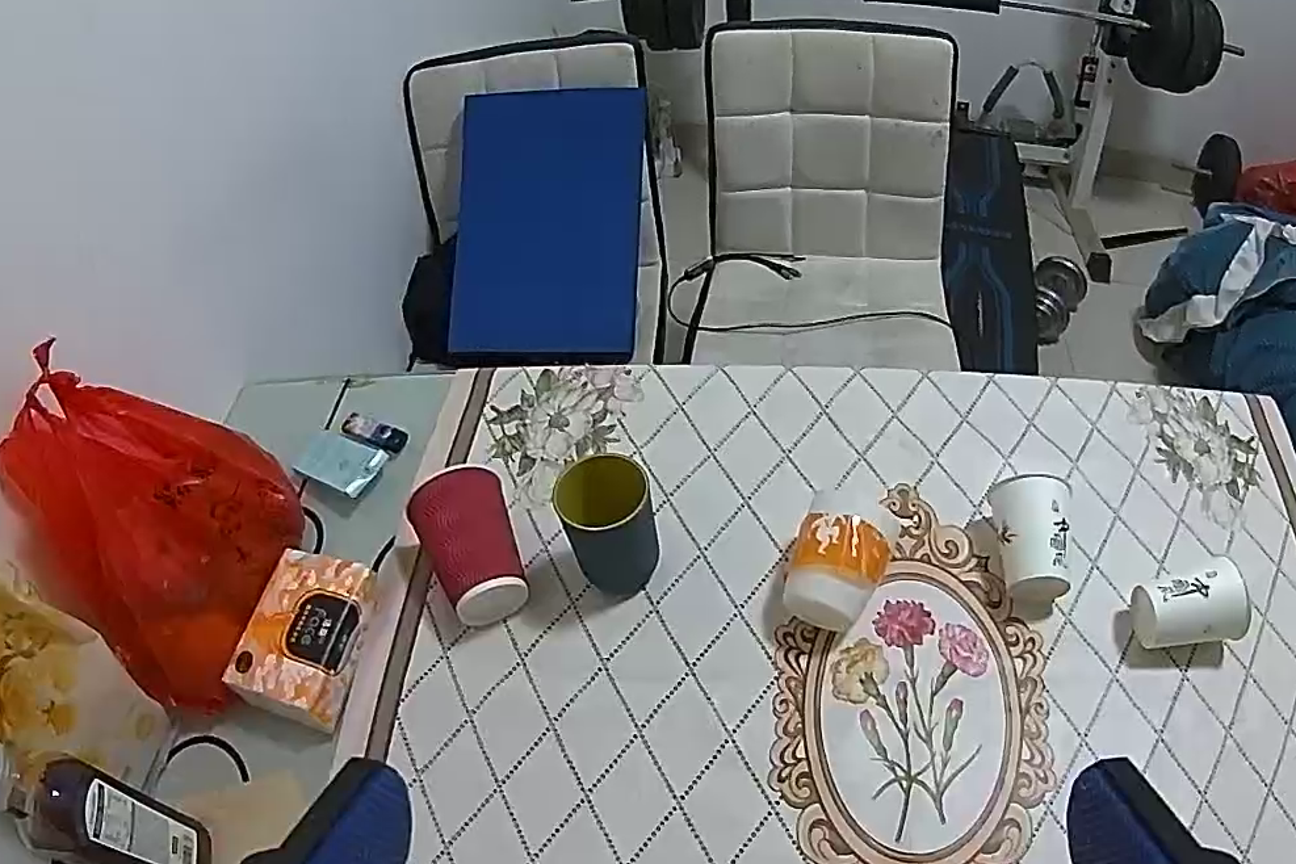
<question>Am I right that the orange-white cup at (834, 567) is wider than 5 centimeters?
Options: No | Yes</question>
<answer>Yes</answer>
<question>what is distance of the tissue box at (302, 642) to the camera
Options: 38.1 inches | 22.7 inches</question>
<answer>22.7 inches</answer>
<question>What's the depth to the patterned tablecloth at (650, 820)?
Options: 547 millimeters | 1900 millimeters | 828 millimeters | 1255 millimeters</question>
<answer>547 millimeters</answer>
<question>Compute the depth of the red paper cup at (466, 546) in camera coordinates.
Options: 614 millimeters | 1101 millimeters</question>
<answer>614 millimeters</answer>
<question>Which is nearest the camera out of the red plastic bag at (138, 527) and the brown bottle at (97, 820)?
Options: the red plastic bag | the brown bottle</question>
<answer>the brown bottle</answer>
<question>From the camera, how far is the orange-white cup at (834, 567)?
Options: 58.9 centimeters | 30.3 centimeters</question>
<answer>58.9 centimeters</answer>
